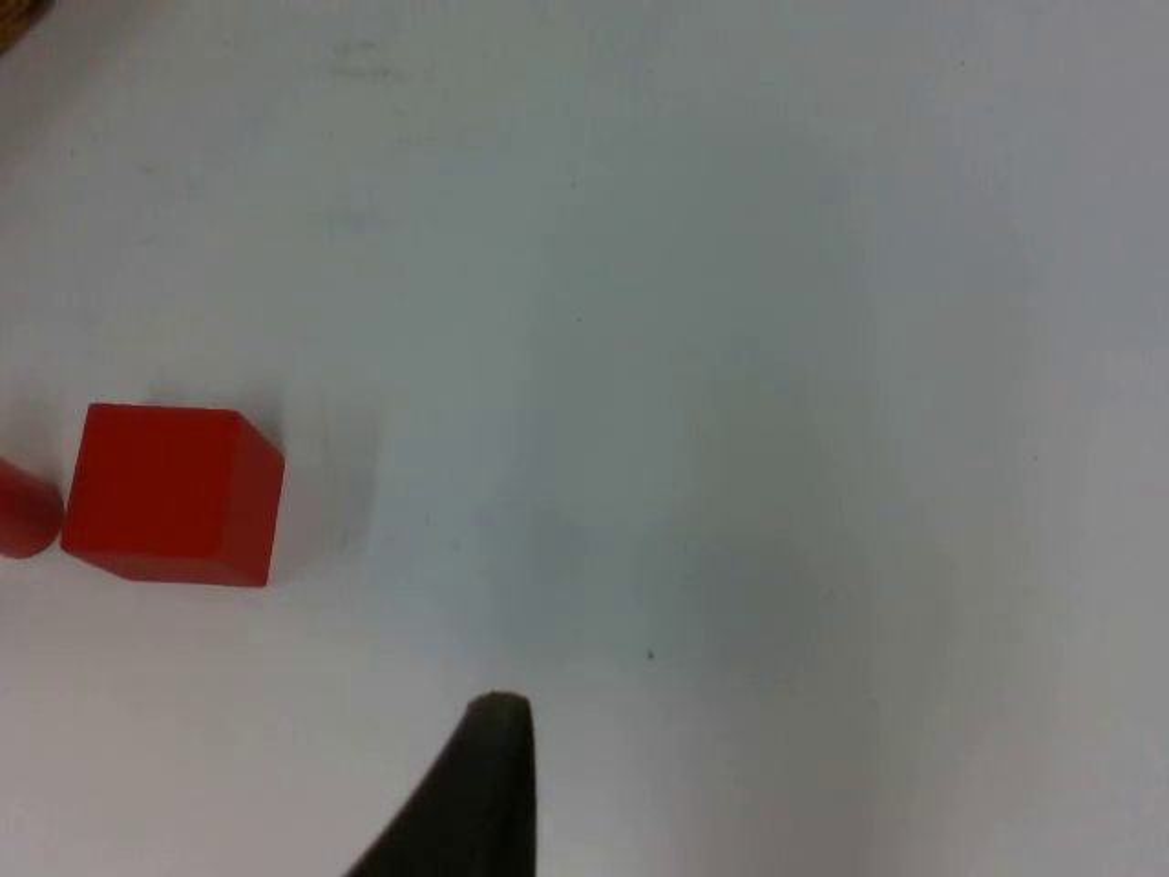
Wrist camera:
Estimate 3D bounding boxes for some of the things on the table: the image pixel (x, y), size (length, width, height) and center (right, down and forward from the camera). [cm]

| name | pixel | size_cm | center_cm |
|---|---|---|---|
| red cube | [157, 494] | [5.0, 5.0, 5.0] | [-12.9, 2.2, 36.3] |

